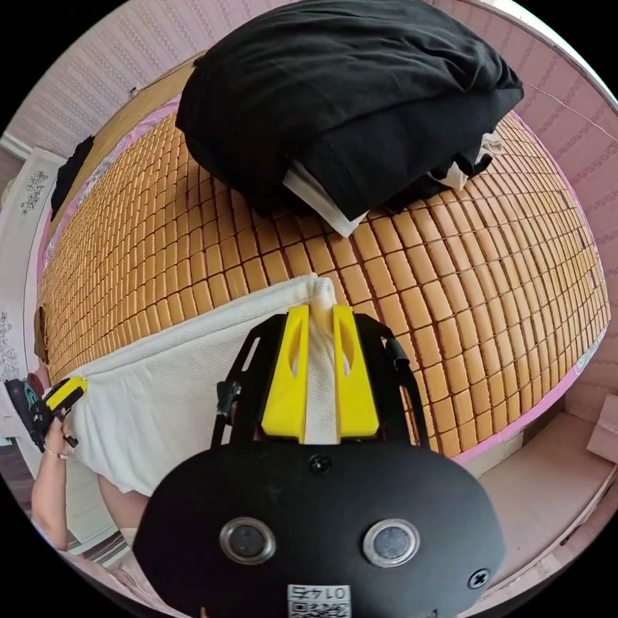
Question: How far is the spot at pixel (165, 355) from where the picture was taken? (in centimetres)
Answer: I'd estimate 20 cm.

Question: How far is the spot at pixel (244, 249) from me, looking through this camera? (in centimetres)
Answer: Its depth is about 22 cm.

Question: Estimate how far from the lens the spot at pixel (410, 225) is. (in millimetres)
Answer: The camera is 185 mm from the spot at pixel (410, 225).

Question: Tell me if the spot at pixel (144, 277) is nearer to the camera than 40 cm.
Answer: Yes

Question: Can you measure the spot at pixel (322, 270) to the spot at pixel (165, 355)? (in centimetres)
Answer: Close to 21 cm.

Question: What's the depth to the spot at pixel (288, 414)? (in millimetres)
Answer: I'd estimate 64 mm.

